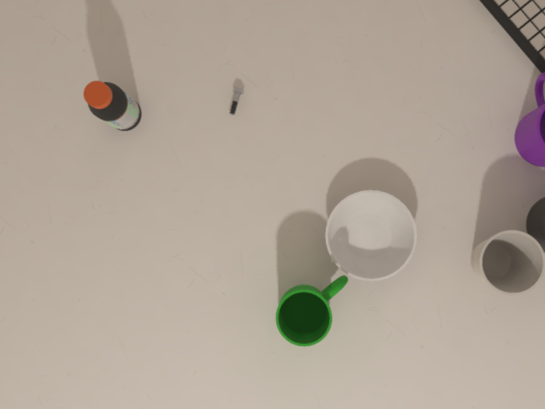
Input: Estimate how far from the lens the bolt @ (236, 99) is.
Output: 936 millimetres.
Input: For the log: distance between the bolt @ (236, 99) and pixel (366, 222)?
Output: 232 millimetres.
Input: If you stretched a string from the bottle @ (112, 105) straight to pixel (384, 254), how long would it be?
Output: 384 millimetres.
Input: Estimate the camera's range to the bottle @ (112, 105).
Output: 843 millimetres.
